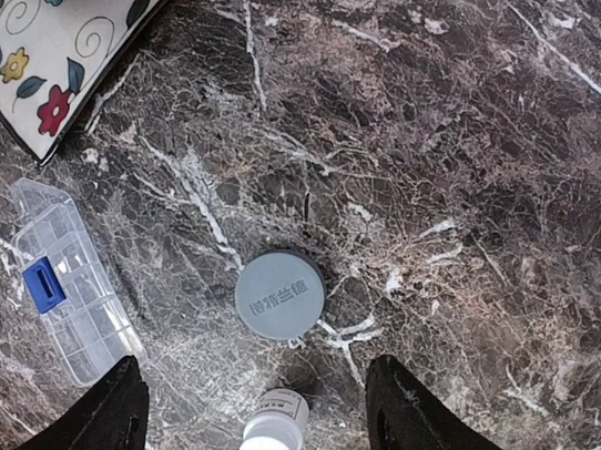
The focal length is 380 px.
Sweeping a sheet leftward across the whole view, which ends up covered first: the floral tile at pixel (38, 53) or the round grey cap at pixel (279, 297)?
The round grey cap
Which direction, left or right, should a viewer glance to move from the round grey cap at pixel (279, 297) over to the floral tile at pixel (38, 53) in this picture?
Left
